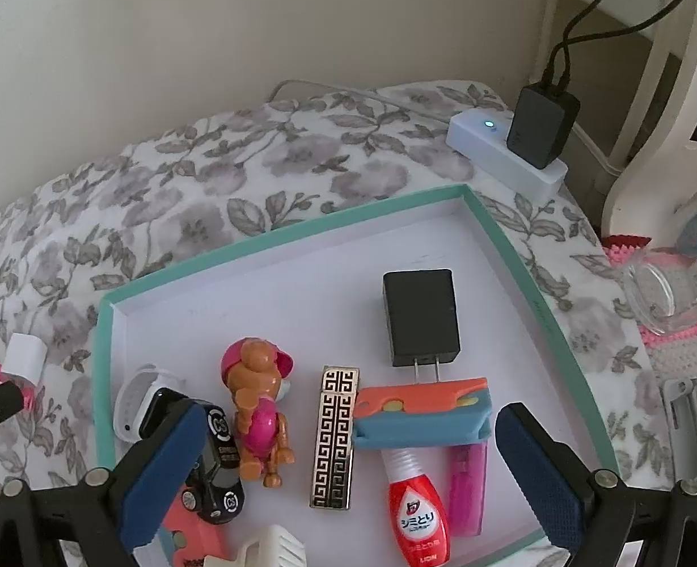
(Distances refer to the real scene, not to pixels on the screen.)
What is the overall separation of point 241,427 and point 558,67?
0.553 meters

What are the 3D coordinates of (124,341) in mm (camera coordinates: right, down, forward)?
(-174, 43, 228)

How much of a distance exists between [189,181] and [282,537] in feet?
1.049

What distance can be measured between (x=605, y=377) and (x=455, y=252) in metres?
0.144

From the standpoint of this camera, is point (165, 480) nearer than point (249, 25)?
Yes

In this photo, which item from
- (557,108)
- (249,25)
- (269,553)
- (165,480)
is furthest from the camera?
(249,25)

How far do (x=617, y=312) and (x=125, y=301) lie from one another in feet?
1.250

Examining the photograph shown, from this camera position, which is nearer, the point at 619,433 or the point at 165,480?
the point at 165,480

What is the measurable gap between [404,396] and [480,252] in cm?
13.0

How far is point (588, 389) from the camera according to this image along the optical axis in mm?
158

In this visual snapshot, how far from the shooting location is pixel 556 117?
20.9cm

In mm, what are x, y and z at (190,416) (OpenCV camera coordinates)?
(-47, 39, 91)

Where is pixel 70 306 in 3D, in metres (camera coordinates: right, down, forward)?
(-0.249, 0.017, 0.240)

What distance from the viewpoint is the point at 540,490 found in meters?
0.069

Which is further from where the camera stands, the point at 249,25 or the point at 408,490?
the point at 249,25

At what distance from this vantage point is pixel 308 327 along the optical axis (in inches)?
8.78

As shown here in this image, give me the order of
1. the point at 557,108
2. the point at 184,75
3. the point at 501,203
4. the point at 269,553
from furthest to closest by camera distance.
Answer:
the point at 184,75 → the point at 501,203 → the point at 557,108 → the point at 269,553

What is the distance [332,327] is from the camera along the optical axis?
222 millimetres

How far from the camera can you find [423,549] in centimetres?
13.3

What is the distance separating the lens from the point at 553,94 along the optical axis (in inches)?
8.06

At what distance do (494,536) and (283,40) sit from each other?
51.5 cm

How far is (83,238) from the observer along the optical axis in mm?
299

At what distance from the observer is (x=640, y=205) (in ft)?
0.758
